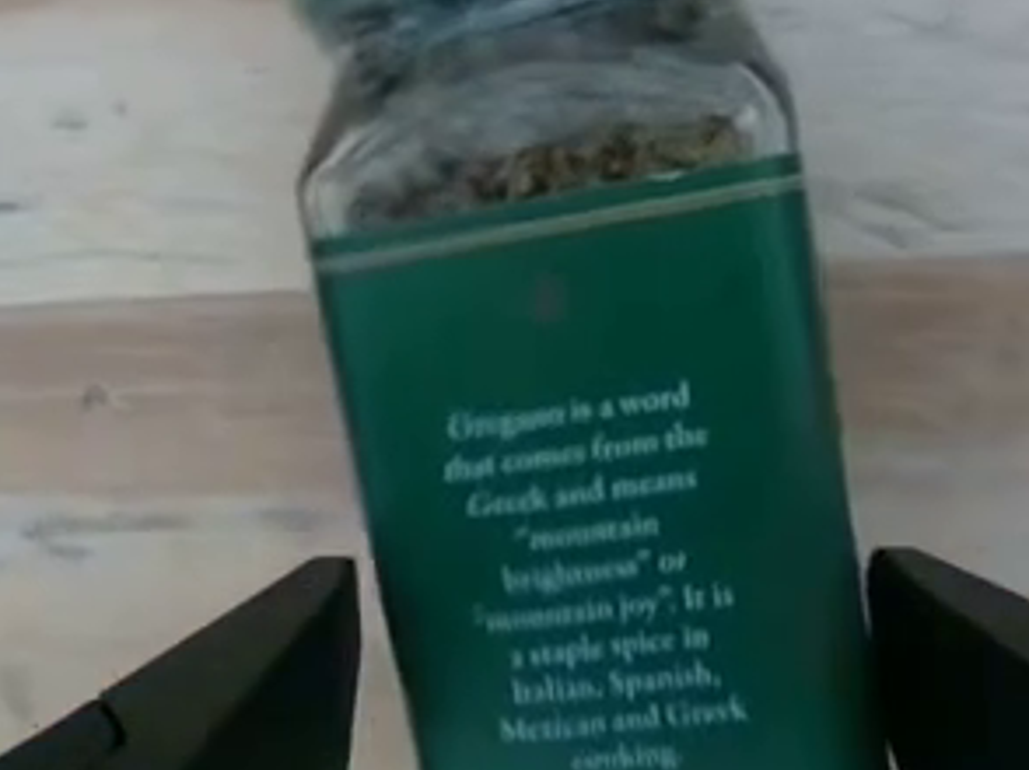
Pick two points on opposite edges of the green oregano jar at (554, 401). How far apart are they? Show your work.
Actual size ≈ 4.1 cm
Opposite edges: (351, 433), (828, 360)
Size in pixels = √((828 - 351)² + (433 - 360)²) = 483 px
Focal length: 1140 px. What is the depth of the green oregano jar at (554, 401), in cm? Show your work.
Distance = focal length × actual size / size in pixels = 1140 × 4.1 / 483 = 9.7 cm
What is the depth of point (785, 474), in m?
0.093
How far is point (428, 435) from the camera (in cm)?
9.7
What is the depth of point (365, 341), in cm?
9.7
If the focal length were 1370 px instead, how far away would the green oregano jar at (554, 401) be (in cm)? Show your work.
Distance = focal length × actual size / size in pixels = 1370 × 4.1 / 483 = 11.6 cm
